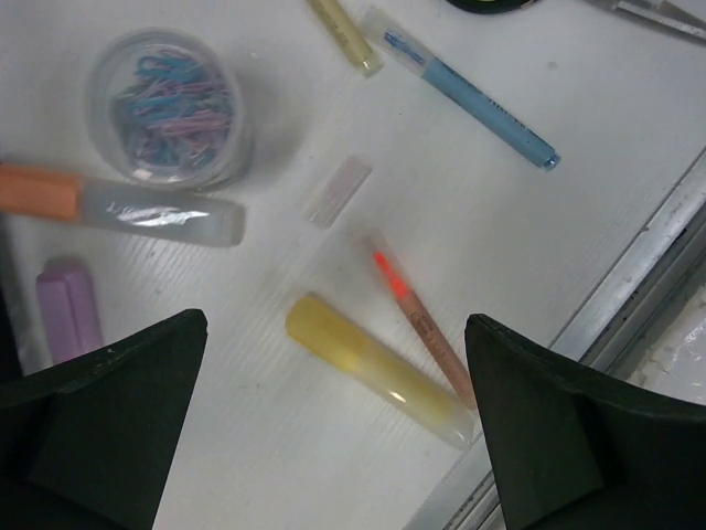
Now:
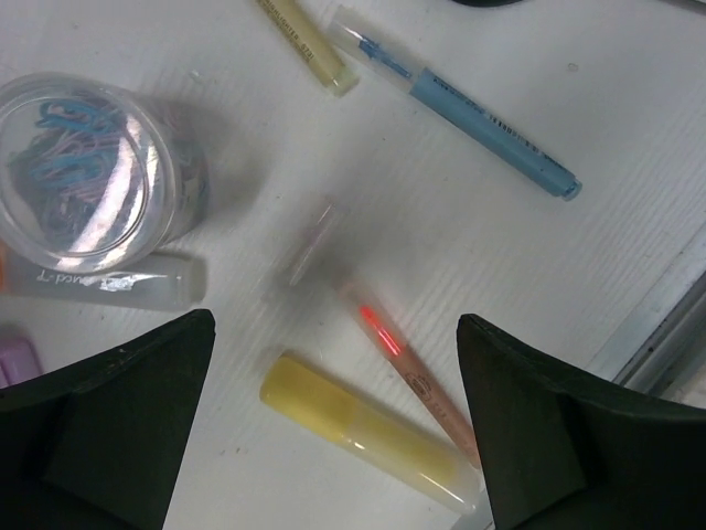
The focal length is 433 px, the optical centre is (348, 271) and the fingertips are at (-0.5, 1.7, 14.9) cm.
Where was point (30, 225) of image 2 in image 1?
[116, 153]
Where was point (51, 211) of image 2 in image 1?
[135, 143]
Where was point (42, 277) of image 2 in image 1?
[111, 209]
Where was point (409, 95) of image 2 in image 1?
[422, 78]
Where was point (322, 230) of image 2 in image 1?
[346, 186]
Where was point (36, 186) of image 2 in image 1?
[127, 121]
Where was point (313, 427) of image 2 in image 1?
[330, 356]
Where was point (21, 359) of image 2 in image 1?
[82, 285]
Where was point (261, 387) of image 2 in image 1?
[285, 323]
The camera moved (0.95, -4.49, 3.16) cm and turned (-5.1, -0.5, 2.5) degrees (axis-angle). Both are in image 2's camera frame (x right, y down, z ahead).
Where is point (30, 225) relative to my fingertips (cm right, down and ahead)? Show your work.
Same point in image 1: (116, 153)
Lens distortion: small
With the camera's turn undone = (116, 153) rotated by (5.1, 0.5, -2.5) degrees = (109, 122)
Parallax in y = 122 - 225 = -103 px
Pixels from centre = 122 - 271 = -149 px
Depth = (focal length · move down - pixels from centre · move ahead) / parallax = (433 · (-4.49) - (-149) · 3.16) / (-103) = (-1944.17 - (-470.84)) / (-103) = -1473.33 / (-103) = 14.3 cm
Right of the camera ≈ -10.7 cm
Down from the camera ≈ -1.5 cm
From the fingertips = (right, down, depth) - fingertips = (-10.7, -1.5, 14.3) - (-0.5, 1.7, 14.9) = (-10.2, -3.2, -0.6) cm
Would the fingertips close on that exact spot? no
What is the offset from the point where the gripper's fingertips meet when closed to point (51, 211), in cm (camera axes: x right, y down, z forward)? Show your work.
Same point in image 1: (135, 143)
Lens distortion: small
With the camera's turn undone = (135, 143) rotated by (5.1, 0.5, -2.5) degrees = (127, 110)
Parallax in y = 110 - 211 = -101 px
Pixels from centre = 110 - 271 = -161 px
Depth = (focal length · move down - pixels from centre · move ahead) / parallax = (433 · (-4.49) - (-161) · 3.16) / (-101) = (-1944.17 - (-508.76)) / (-101) = -1435.41 / (-101) = 14.2 cm
Right of the camera ≈ -9.9 cm
Down from the camera ≈ -2.0 cm
From the fingertips = (right, down, depth) - fingertips = (-9.9, -2.0, 14.2) - (-0.5, 1.7, 14.9) = (-9.4, -3.7, -0.7) cm
Would the fingertips close on that exact spot? no
